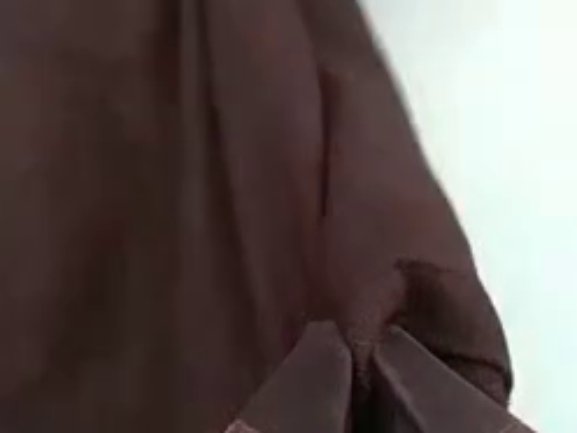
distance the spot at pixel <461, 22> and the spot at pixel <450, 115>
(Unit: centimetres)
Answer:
Roughly 5.5 centimetres.
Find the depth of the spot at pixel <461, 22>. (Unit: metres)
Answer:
0.285 metres or so.
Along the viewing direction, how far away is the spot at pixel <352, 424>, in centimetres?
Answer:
Depth: 8.0 centimetres.
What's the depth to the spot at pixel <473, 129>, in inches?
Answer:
Around 9.8 inches.
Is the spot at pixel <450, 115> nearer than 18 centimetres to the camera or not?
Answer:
Nope.
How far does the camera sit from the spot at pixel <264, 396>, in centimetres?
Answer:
It's roughly 8.1 centimetres from the lens.
